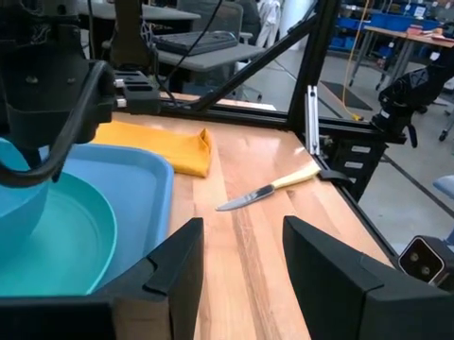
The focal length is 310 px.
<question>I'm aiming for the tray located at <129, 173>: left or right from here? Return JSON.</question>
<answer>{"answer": "left"}</answer>
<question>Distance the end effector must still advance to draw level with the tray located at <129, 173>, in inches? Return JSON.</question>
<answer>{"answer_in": 12.2}</answer>
